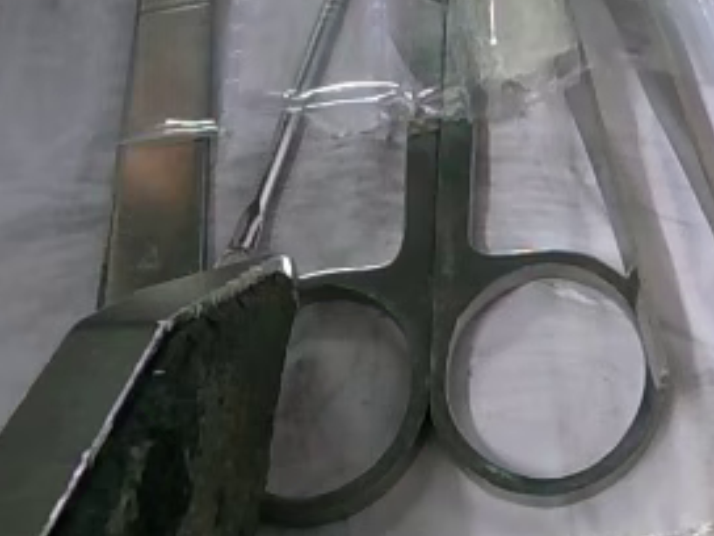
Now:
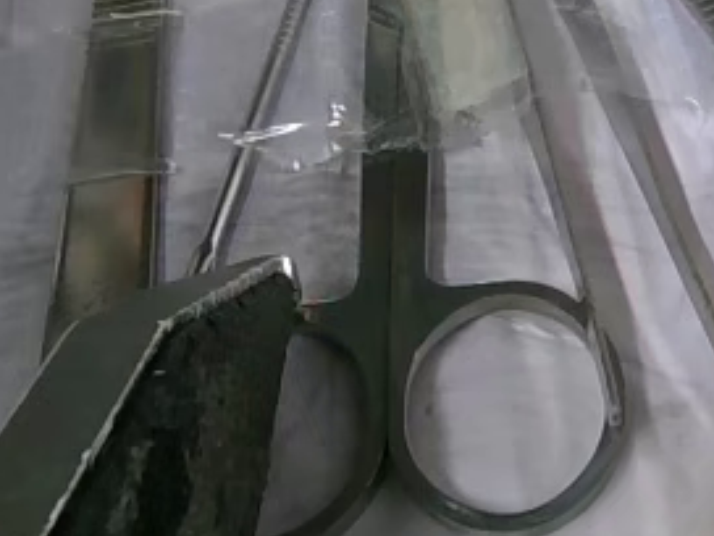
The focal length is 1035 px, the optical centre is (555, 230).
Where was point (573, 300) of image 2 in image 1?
[616, 272]
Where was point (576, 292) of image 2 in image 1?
[620, 262]
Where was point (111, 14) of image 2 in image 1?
out of view
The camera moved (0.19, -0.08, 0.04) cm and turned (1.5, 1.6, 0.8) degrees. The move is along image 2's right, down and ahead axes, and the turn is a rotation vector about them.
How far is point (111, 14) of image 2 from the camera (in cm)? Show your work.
Same point in image 1: out of view, so can't triangulate
Estimated depth: about 13.0 cm
